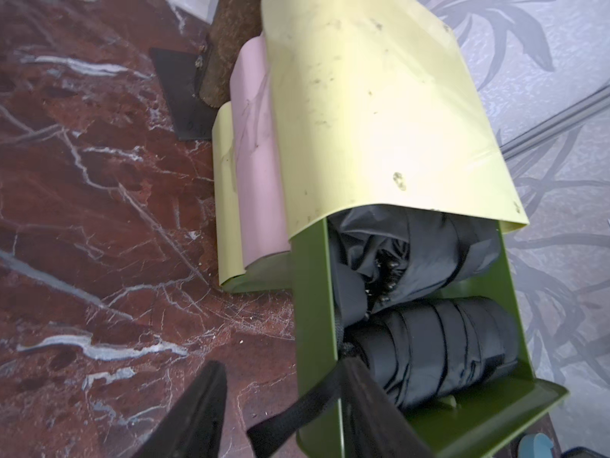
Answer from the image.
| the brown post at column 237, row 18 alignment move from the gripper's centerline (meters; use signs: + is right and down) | [-0.048, -0.150] |
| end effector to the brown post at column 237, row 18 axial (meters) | 0.270 |
